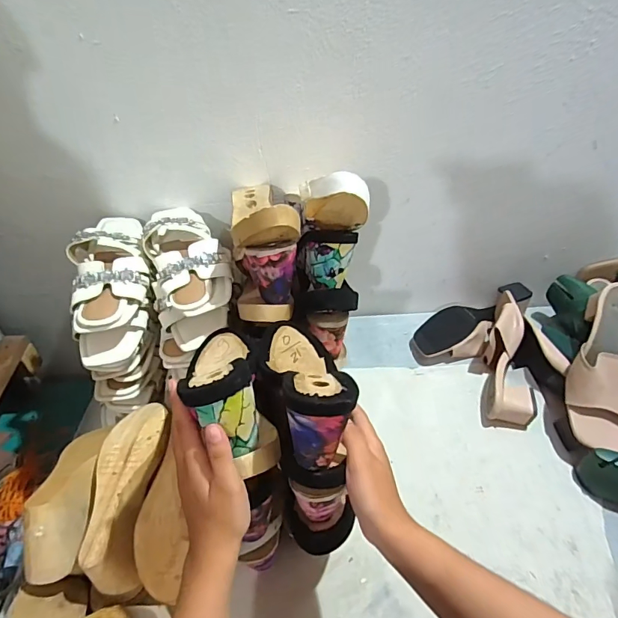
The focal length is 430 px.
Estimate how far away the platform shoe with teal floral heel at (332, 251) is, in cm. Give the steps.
Opposite edges: (337, 171), (327, 312)
True size ≈ 18.4 cm
Size in pixels = √((337 - 327)² + (312 - 171)²) = 141 px
Depth = focal length × true size / size in pixels = 430 × 18.4 / 141 = 56.1 cm
